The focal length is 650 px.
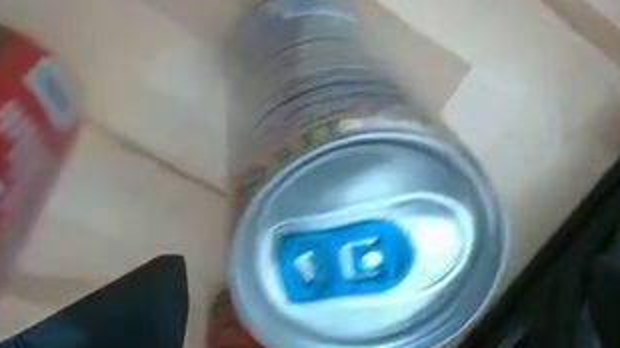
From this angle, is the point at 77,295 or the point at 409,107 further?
the point at 77,295

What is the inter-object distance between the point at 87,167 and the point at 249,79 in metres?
0.104

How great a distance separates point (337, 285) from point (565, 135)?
0.181 meters

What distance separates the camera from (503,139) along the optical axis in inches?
10.46

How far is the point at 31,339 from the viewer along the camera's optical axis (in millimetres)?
76

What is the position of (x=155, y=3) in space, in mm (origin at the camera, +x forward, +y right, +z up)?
(226, -53, 59)

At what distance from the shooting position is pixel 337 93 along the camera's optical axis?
0.420 feet

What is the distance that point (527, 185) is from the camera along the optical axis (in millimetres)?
277

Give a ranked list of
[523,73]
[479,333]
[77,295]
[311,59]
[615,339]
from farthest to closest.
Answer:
[479,333] → [77,295] → [523,73] → [311,59] → [615,339]

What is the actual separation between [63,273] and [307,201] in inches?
7.36

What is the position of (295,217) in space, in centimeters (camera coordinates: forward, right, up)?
(11.8, -0.2, -0.8)

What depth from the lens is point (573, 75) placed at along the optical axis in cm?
25.6

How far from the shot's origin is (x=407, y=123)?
0.117 meters

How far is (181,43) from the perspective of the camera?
0.765ft

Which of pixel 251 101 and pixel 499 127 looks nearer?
pixel 251 101

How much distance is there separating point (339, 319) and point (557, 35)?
171mm

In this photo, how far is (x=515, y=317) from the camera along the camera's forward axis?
0.959ft

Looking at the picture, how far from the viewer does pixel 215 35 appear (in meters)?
0.233

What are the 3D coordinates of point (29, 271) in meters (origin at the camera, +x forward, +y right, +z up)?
(0.270, -0.114, -0.040)

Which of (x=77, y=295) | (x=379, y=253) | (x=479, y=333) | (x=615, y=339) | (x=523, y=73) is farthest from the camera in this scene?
(x=479, y=333)

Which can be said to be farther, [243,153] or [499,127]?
[499,127]

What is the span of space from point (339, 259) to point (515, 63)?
0.528 feet

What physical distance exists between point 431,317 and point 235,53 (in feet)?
0.440
